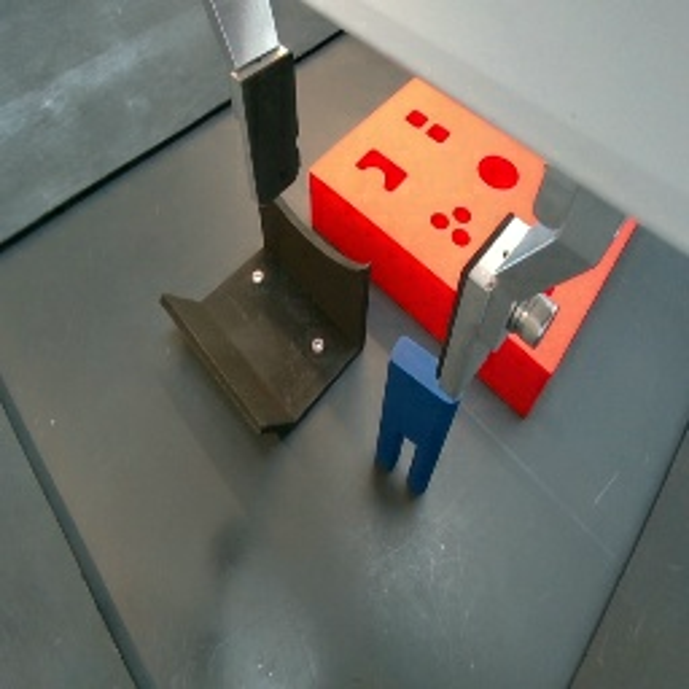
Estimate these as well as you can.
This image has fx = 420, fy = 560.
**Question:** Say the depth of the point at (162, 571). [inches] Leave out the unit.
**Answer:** 10.6

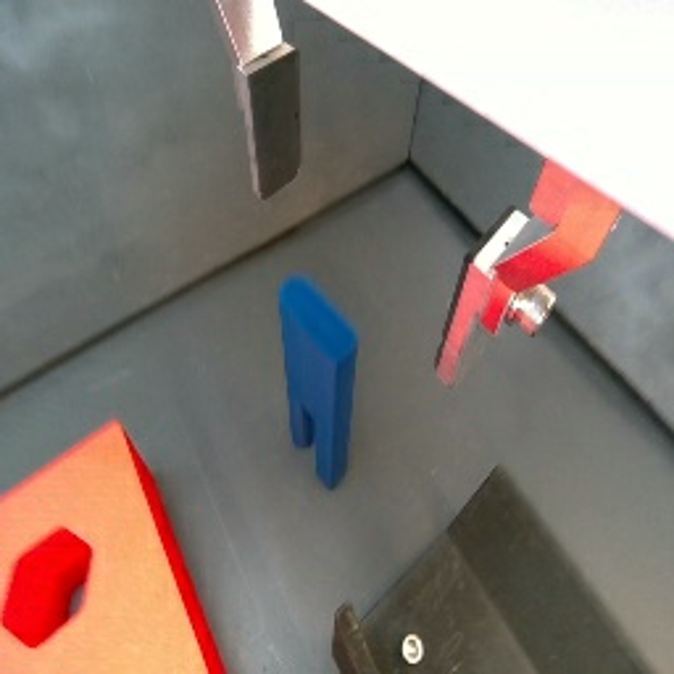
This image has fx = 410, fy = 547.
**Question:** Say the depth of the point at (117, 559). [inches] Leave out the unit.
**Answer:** 6.9

